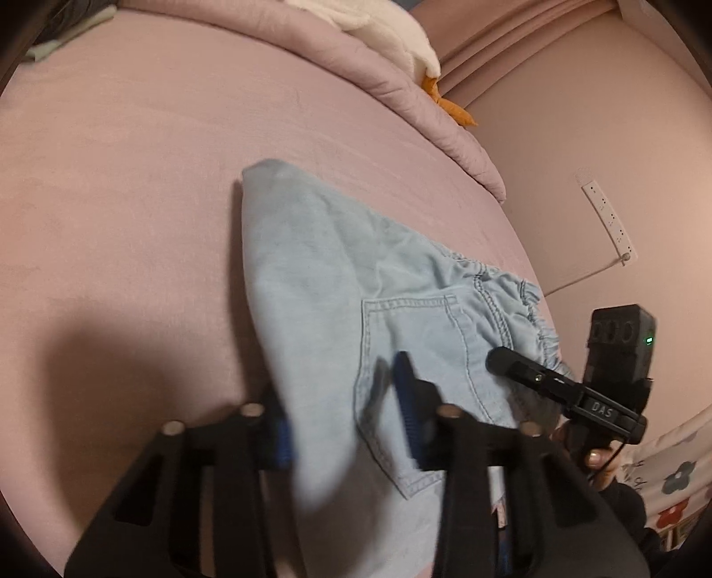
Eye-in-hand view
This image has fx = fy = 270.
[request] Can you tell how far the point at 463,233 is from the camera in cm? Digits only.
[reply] 37.7
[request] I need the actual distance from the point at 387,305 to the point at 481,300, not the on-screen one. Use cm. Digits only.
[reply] 8.9
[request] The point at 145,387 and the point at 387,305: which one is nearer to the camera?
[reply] point at 145,387
